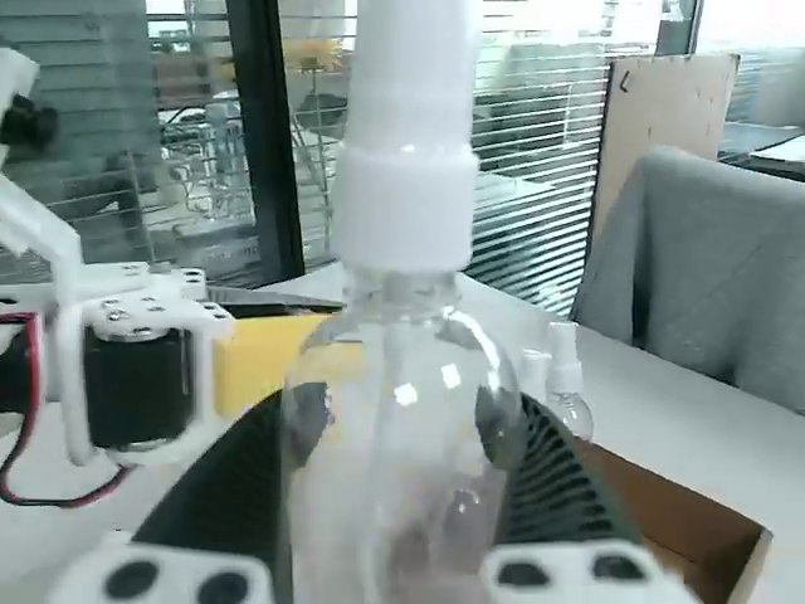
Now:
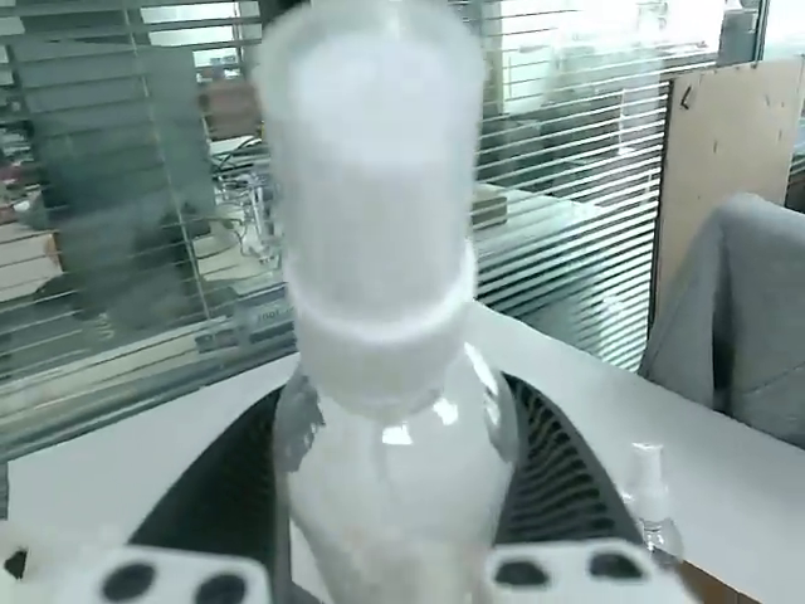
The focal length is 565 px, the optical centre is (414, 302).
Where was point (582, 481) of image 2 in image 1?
on the gripper
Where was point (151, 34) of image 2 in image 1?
out of view
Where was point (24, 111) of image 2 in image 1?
out of view
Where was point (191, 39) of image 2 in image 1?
out of view
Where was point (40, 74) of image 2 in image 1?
out of view
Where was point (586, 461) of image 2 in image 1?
on the gripper
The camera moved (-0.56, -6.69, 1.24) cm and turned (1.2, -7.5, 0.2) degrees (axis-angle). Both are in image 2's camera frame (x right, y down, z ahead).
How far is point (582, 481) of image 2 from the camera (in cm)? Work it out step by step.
In image 1: it moves with the camera, so can't triangulate
Depth ≈ 9.1 cm
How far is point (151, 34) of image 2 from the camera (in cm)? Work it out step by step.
In image 1: out of view, so can't triangulate
Depth ≈ 63.2 cm
